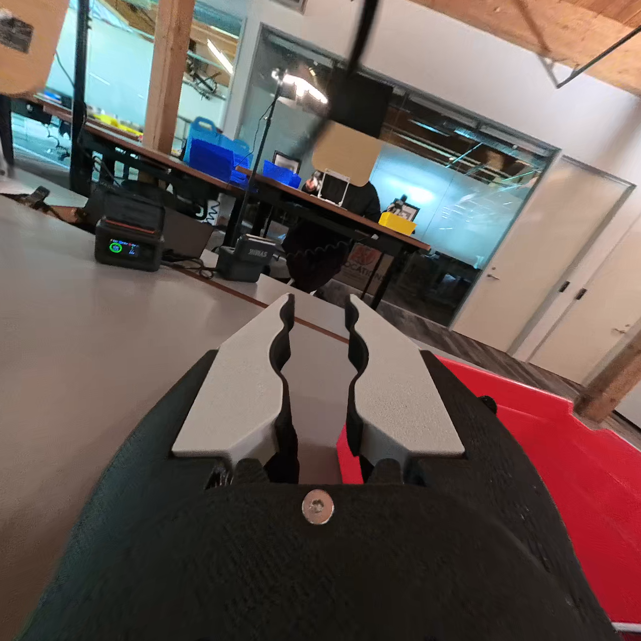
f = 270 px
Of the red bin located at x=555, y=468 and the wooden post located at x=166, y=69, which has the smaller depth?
the red bin

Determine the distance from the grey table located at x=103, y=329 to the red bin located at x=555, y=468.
1.4 feet

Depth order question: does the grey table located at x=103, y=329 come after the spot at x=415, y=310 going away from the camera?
no

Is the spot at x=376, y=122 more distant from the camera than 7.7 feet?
no

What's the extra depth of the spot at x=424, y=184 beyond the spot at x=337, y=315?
9.5 feet

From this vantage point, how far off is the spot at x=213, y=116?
11.9 feet

